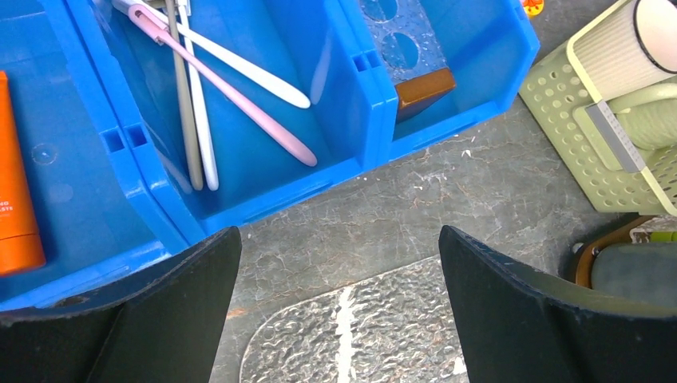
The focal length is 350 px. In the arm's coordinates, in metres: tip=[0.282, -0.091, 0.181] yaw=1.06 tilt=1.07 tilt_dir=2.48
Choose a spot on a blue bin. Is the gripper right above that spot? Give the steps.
Blue bin: pixel (108, 231)
Going straight down, the gripper lands at: (289, 244)
Error right in the picture ~ -0.143 m
Error up in the picture ~ 0.009 m
Picture right, in the arm's axes = (cos(yaw), sin(yaw)) = (cos(1.06), sin(1.06)) = (0.489, 0.872)
Picture up, in the arm's axes = (-sin(yaw), cos(yaw)) = (-0.872, 0.489)
Move = error right * picture right + error up * picture up = -0.143 * (0.489, 0.872) + 0.009 * (-0.872, 0.489) = (-0.078, -0.120) m
Goal = tip + move = (0.282, -0.091) + (-0.078, -0.120) = (0.204, -0.211) m
Distance to move = sqrt((-0.078)**2 + (-0.120)**2) = 0.143 m
Lined up (within 0.02 m)? 0.143 >= 0.02, so no
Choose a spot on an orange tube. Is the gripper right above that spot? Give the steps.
Orange tube: pixel (21, 254)
Going straight down, the gripper lands at: (289, 244)
Error right in the picture ~ -0.185 m
Error up in the picture ~ -0.007 m
Picture right, in the arm's axes = (cos(yaw), sin(yaw)) = (cos(1.06), sin(1.06)) = (0.489, 0.872)
Picture up, in the arm's axes = (-sin(yaw), cos(yaw)) = (-0.872, 0.489)
Move = error right * picture right + error up * picture up = -0.185 * (0.489, 0.872) + (-0.007) * (-0.872, 0.489) = (-0.084, -0.165) m
Goal = tip + move = (0.282, -0.091) + (-0.084, -0.165) = (0.198, -0.256) m
Distance to move = sqrt((-0.084)**2 + (-0.165)**2) = 0.185 m
Lined up (within 0.02 m)? 0.185 >= 0.02, so no
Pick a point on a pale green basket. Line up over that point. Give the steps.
Pale green basket: pixel (558, 91)
Going straight down, the gripper lands at: (289, 244)
Error right in the picture ~ 0.270 m
Error up in the picture ~ 0.157 m
Picture right, in the arm's axes = (cos(yaw), sin(yaw)) = (cos(1.06), sin(1.06)) = (0.489, 0.872)
Picture up, in the arm's axes = (-sin(yaw), cos(yaw)) = (-0.872, 0.489)
Move = error right * picture right + error up * picture up = 0.270 * (0.489, 0.872) + 0.157 * (-0.872, 0.489) = (-0.005, 0.312) m
Goal = tip + move = (0.282, -0.091) + (-0.005, 0.312) = (0.277, 0.221) m
Distance to move = sqrt((-0.005)**2 + 0.312**2) = 0.312 m
Already lined up (within 0.02 m)? 0.312 >= 0.02, so no
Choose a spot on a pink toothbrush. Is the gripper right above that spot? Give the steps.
Pink toothbrush: pixel (142, 17)
Going straight down, the gripper lands at: (289, 244)
Error right in the picture ~ -0.124 m
Error up in the picture ~ 0.175 m
Picture right, in the arm's axes = (cos(yaw), sin(yaw)) = (cos(1.06), sin(1.06)) = (0.489, 0.872)
Picture up, in the arm's axes = (-sin(yaw), cos(yaw)) = (-0.872, 0.489)
Move = error right * picture right + error up * picture up = -0.124 * (0.489, 0.872) + 0.175 * (-0.872, 0.489) = (-0.213, -0.023) m
Goal = tip + move = (0.282, -0.091) + (-0.213, -0.023) = (0.069, -0.114) m
Distance to move = sqrt((-0.213)**2 + (-0.023)**2) = 0.214 m
Lined up (within 0.02 m)? 0.214 >= 0.02, so no
